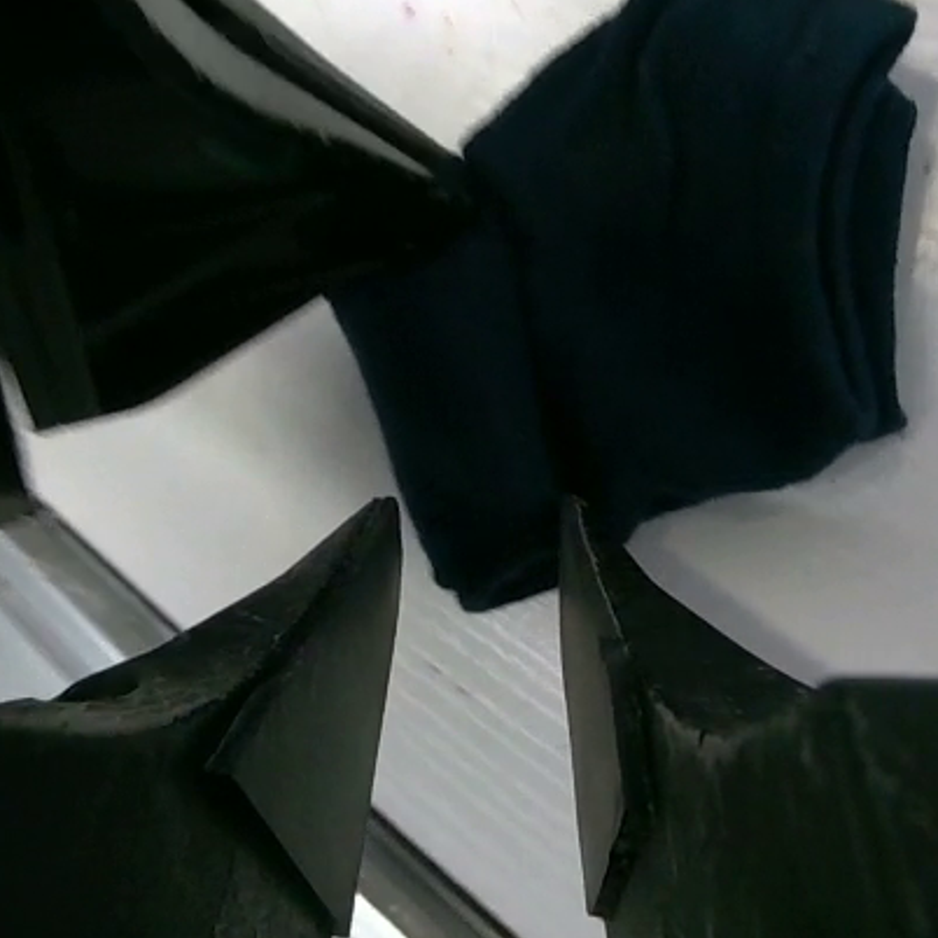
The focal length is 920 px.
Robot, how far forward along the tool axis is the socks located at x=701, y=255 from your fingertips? 4.0 cm along the approach axis.
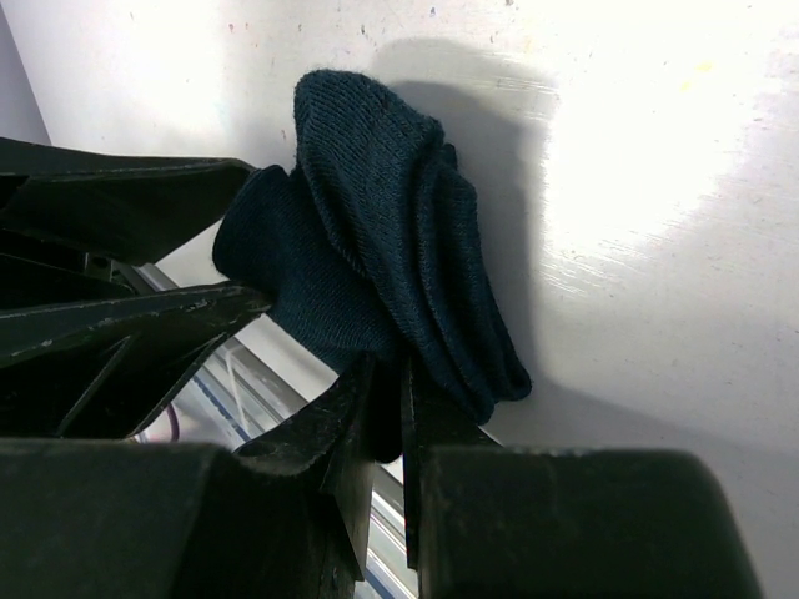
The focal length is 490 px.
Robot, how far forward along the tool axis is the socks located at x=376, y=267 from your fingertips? 0.6 cm along the approach axis.
